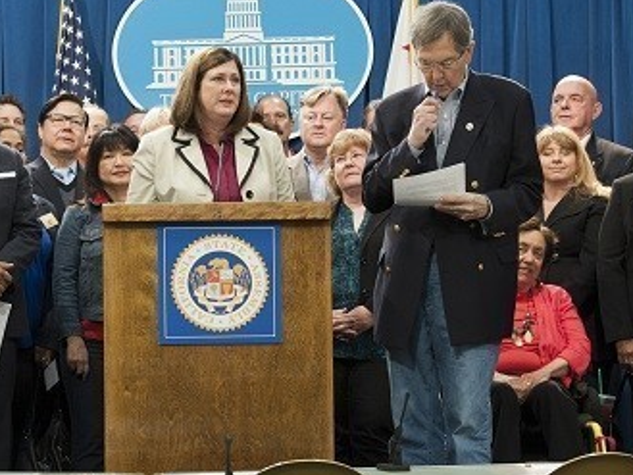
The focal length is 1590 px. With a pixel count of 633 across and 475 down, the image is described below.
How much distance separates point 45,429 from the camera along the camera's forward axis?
6851 mm

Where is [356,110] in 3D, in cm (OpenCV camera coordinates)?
(25, -80, 1010)

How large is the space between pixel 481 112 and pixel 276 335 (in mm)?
978

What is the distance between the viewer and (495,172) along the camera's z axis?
4770mm

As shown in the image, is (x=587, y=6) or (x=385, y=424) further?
(x=587, y=6)

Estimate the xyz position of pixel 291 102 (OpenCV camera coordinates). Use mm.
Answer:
(-159, -854, 10103)

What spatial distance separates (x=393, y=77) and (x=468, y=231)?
5258 millimetres

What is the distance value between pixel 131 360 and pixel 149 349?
0.18ft

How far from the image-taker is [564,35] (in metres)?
10.3

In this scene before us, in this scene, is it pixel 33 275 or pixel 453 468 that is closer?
pixel 453 468

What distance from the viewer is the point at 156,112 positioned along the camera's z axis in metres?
7.30

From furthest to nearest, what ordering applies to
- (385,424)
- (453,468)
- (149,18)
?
1. (149,18)
2. (385,424)
3. (453,468)

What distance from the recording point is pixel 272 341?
4.29 m

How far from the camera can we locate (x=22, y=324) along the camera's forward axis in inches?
211

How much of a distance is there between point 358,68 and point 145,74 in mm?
1353

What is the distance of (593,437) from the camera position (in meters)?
6.40

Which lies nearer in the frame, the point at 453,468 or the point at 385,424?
the point at 453,468

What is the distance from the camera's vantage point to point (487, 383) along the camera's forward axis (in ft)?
15.2

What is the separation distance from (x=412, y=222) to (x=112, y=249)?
93 cm

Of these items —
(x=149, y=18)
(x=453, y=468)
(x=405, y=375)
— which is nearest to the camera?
(x=453, y=468)

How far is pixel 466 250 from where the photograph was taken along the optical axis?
183 inches

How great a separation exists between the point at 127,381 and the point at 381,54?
6.22m

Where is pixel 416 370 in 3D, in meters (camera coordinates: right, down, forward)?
(0.29, 0.39, 4.72)
